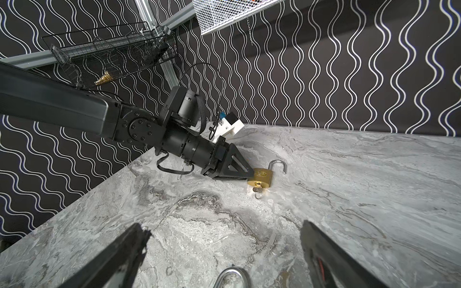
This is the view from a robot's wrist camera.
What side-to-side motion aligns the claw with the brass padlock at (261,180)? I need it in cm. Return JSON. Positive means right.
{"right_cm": 8.8}

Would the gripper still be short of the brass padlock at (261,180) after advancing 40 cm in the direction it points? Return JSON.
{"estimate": false}

